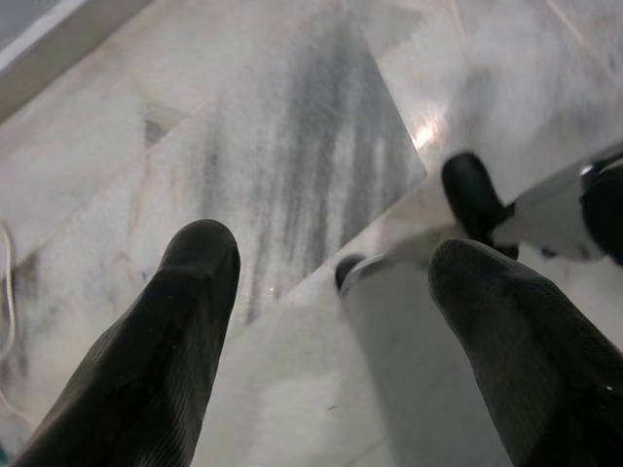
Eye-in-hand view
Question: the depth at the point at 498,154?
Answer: Roughly 636 millimetres.

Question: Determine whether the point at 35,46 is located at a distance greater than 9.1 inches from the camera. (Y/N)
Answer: Y.

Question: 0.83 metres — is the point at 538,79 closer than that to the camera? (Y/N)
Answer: Y.

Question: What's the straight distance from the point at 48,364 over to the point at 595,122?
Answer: 984 millimetres or so.

